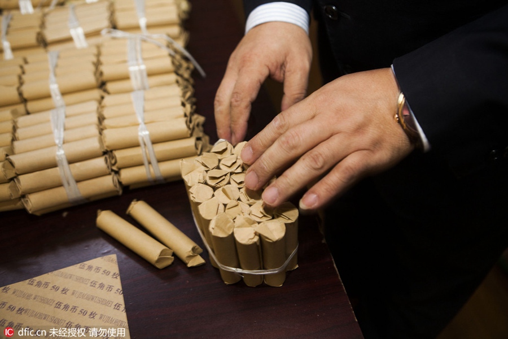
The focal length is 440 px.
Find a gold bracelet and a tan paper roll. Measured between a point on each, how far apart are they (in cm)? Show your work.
Gold bracelet: at (407, 121), depth ≈ 35.9 cm
Tan paper roll: at (61, 195), depth ≈ 46.3 cm
Gap across the image ≈ 33.4 cm
Depth gap = 46.3 - 35.9 = 10.4 cm
Total distance = √(gap across the image² + depth gap²) = √(33.4² + 10.4²) = 35.0 cm
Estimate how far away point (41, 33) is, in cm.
61.4
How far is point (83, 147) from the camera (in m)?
0.458
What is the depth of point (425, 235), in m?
0.497
